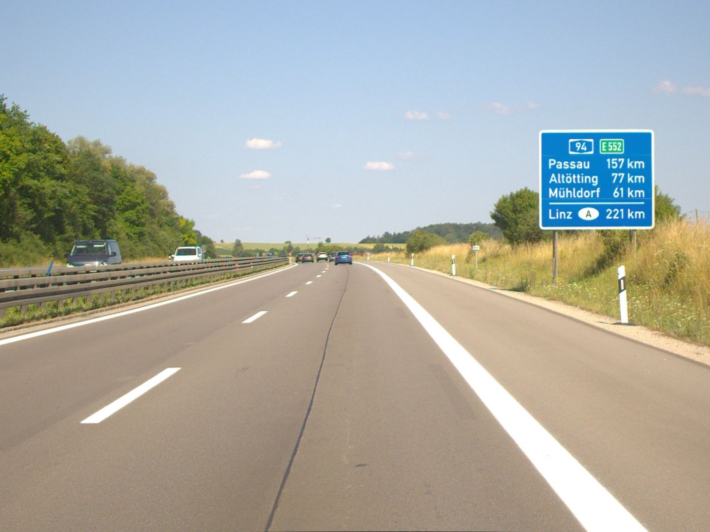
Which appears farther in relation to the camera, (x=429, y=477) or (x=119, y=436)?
(x=119, y=436)

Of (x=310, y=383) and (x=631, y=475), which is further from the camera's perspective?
(x=310, y=383)

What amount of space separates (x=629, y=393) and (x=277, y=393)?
3.51 meters

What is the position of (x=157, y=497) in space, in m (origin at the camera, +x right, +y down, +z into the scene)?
(-1.18, 1.38, 9.16)

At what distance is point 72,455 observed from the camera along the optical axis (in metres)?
11.0

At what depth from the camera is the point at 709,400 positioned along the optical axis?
14236 mm

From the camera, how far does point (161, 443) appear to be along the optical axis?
38.1ft

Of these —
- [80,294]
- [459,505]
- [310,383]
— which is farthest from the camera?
[80,294]

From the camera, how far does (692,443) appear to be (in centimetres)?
1132

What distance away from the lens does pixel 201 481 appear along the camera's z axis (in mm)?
9814

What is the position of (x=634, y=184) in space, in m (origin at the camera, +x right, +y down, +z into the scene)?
(8.53, -2.46, 46.25)

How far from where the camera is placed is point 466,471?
33.2 ft

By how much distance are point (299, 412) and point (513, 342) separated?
913 cm

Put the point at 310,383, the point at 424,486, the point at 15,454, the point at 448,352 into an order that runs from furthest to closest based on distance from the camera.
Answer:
the point at 448,352
the point at 310,383
the point at 15,454
the point at 424,486

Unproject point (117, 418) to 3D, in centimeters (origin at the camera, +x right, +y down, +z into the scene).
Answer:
(-207, 133, 1333)

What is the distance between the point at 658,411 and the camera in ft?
43.8

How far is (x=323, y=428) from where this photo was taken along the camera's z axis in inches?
491

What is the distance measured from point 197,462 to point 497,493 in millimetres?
2330

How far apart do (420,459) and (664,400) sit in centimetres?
460

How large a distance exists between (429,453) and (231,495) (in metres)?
2.19

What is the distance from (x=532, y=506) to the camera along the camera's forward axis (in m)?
8.71

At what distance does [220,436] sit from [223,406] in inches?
88.7

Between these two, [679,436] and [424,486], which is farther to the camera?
[679,436]
